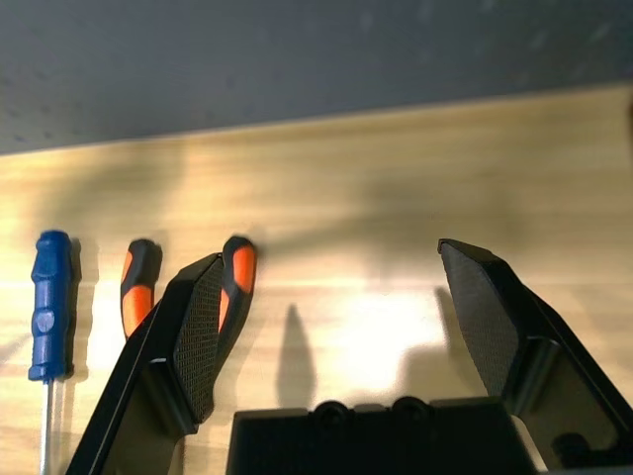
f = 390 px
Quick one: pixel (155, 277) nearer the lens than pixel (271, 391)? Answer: no
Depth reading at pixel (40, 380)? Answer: 21.5cm
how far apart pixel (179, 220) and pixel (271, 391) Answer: 11.4cm
